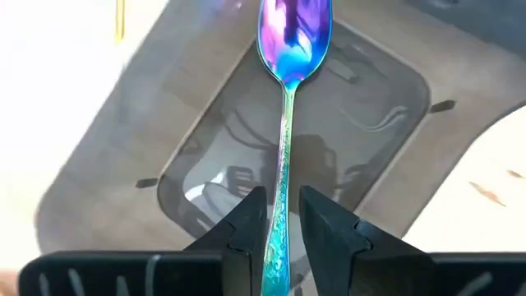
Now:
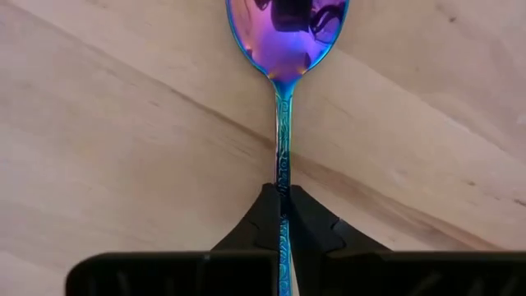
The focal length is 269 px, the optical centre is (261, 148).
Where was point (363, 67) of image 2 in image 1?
out of view
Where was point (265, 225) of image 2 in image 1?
on the gripper
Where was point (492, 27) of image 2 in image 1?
out of view
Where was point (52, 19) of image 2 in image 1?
out of view
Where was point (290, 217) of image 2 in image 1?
on the gripper
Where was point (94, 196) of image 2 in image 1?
out of view
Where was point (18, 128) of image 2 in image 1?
out of view
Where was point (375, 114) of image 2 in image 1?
out of view
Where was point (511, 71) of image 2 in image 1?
out of view
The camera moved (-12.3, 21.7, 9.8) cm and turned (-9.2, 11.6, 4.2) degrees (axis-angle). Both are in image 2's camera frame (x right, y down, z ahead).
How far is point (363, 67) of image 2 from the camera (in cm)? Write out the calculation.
Same point in image 1: out of view, so can't triangulate
Estimated depth ≈ 10.7 cm
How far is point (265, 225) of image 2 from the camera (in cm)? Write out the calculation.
Same point in image 1: it moves with the camera, so can't triangulate
Estimated depth ≈ 7.1 cm
